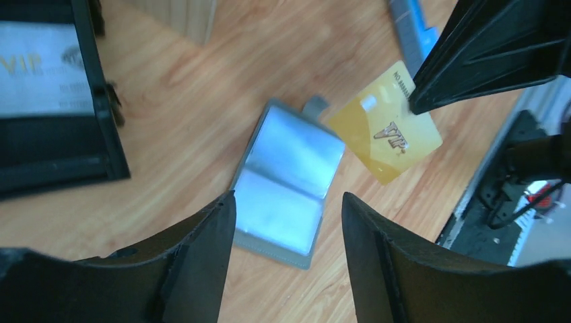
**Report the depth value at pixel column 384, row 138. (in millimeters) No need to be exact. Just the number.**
190

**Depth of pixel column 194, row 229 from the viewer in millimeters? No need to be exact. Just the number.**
94

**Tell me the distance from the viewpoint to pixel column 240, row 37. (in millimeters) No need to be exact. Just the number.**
324

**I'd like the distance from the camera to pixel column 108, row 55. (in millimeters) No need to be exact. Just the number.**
272

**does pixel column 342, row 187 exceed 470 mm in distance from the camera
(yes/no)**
no

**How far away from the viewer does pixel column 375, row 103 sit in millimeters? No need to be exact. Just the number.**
173

